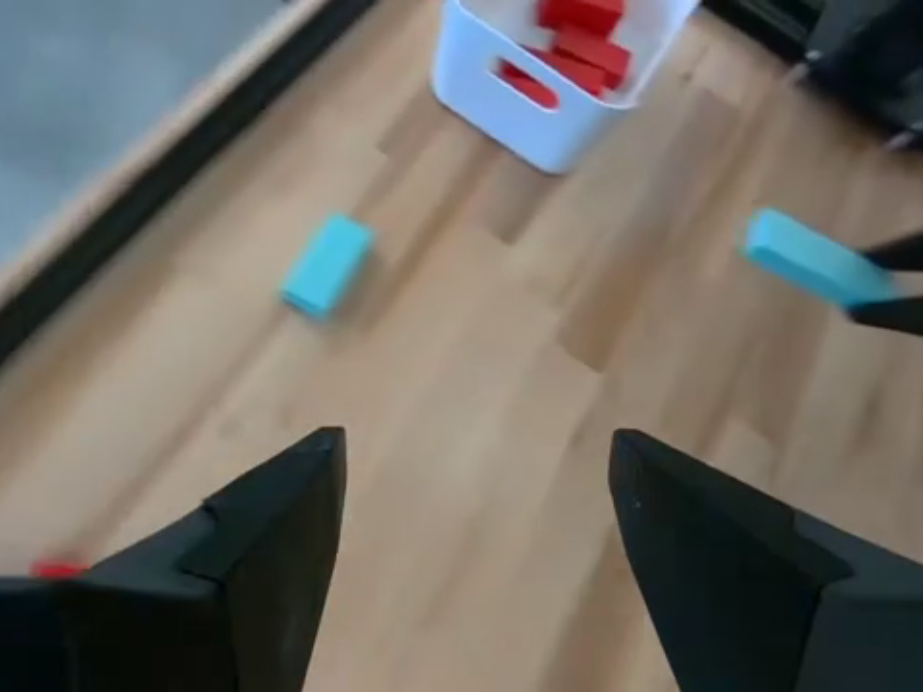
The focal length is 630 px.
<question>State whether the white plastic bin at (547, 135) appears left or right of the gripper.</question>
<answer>Right!</answer>
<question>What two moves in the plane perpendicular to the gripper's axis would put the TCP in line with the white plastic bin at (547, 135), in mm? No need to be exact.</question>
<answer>Move the gripper 64 mm to the right and 50 mm up.</answer>
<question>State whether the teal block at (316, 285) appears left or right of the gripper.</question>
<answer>Left!</answer>
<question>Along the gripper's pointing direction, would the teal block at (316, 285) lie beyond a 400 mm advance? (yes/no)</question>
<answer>no</answer>
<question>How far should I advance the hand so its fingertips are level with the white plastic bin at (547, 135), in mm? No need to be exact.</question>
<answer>About 339 mm along the axis.</answer>
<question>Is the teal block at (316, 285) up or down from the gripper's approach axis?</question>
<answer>To aim directly at the teal block at (316, 285), the end effector must shift, in its own frame, down.</answer>
